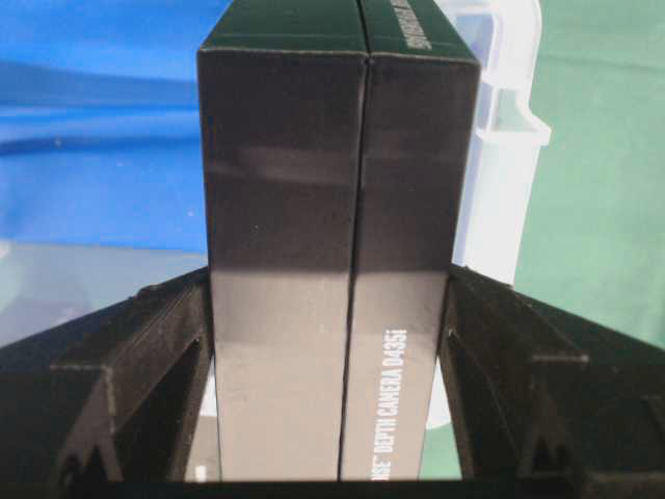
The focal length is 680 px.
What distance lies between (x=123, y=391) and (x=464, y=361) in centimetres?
7.1

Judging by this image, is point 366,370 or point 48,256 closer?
point 366,370

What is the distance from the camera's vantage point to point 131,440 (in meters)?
0.122

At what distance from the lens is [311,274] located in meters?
0.142

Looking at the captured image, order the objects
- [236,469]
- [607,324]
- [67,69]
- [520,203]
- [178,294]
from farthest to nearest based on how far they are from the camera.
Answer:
1. [607,324]
2. [67,69]
3. [520,203]
4. [236,469]
5. [178,294]

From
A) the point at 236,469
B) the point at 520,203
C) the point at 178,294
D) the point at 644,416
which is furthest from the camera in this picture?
the point at 520,203

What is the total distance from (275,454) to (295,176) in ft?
0.240

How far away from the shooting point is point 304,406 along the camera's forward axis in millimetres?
159

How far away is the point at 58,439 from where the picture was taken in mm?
83

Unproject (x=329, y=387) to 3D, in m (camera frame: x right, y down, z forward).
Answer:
(0.000, 0.029, 0.156)

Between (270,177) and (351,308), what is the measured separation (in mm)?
35

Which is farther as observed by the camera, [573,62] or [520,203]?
[573,62]

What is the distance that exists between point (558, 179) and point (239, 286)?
1.098ft

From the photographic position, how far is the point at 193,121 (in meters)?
0.381

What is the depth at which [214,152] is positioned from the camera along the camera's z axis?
126mm

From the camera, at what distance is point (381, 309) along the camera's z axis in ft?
0.483

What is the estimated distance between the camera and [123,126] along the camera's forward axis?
1.259ft

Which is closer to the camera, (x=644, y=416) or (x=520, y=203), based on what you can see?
(x=644, y=416)

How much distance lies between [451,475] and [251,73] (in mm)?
442

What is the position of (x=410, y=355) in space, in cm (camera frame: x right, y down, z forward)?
(1.9, 2.2, 15.3)

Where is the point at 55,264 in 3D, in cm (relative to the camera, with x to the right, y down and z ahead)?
(-17.1, 0.3, 42.2)

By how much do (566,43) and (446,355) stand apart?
1.045 ft

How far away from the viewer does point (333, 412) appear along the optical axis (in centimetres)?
15.9
